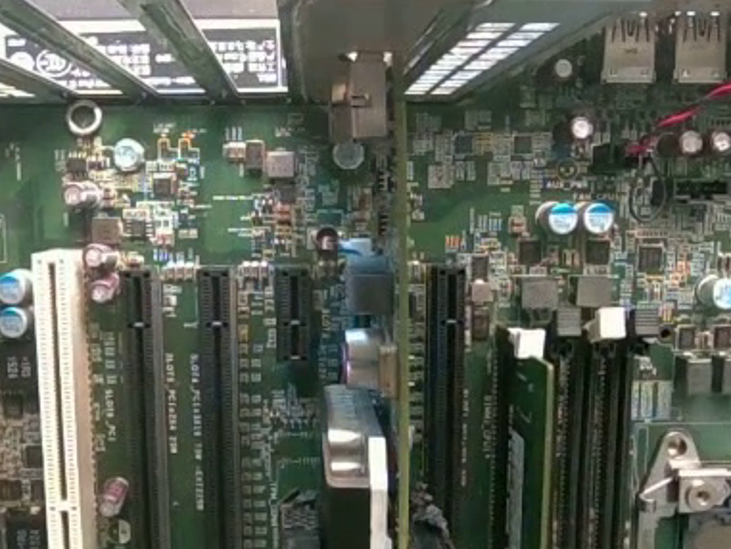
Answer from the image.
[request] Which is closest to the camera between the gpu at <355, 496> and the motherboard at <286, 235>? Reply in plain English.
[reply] Of the gpu at <355, 496> and the motherboard at <286, 235>, the one in front from the camera's view is the gpu.
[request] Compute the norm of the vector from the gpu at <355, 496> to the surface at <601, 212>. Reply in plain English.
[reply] A straight line from the gpu at <355, 496> to the surface at <601, 212> would be 11.0 centimetres long.
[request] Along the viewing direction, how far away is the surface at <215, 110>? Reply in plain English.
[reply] From the look of it, the surface at <215, 110> is 19.9 centimetres from the camera.
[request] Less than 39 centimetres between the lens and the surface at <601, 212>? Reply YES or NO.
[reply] YES
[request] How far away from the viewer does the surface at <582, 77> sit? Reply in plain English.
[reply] The z-distance from the camera to the surface at <582, 77> is 19.9 centimetres.
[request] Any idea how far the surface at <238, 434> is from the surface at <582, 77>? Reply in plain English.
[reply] A straight line from the surface at <238, 434> to the surface at <582, 77> would be 13.2 centimetres long.
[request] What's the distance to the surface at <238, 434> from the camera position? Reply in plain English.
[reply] From the lens, the surface at <238, 434> is about 20.8 centimetres away.
